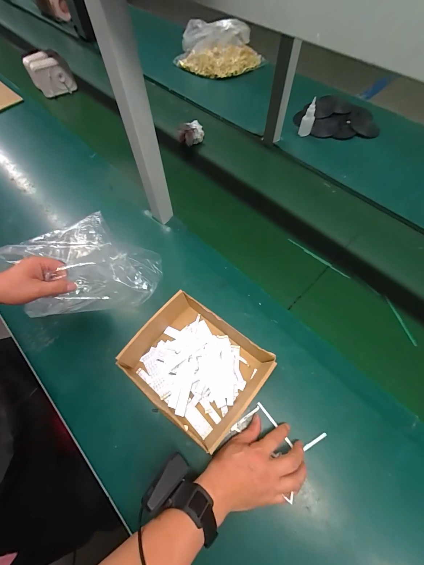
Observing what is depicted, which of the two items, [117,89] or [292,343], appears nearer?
[117,89]

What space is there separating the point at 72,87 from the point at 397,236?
120.4 cm

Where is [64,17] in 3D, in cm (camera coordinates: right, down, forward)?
(-70.5, -126.9, 118.4)

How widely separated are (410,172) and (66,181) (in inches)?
54.60

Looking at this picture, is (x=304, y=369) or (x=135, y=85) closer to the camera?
(x=135, y=85)

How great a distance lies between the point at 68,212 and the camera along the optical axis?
4.472 ft

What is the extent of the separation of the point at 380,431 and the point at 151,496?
1.228 ft

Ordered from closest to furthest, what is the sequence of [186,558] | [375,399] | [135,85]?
[186,558] → [135,85] → [375,399]

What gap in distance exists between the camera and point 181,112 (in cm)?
91.9

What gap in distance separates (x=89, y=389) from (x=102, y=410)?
4.6 cm

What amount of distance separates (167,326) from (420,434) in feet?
1.566

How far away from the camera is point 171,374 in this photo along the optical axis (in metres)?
0.459

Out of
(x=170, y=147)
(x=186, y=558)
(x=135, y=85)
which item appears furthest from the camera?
(x=170, y=147)

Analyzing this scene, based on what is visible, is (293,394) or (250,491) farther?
(293,394)

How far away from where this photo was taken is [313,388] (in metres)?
0.448

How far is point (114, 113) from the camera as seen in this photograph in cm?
94.4

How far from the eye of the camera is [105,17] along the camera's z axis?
301mm

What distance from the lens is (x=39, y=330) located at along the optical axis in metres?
0.509

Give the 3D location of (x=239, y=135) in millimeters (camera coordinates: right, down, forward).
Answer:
(91, -493, 832)

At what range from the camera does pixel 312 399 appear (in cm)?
44.0

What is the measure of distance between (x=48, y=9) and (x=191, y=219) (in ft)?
4.955

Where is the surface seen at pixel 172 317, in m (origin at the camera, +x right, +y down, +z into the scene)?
(-0.082, 0.073, 0.513)

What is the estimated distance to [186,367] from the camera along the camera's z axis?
454 millimetres
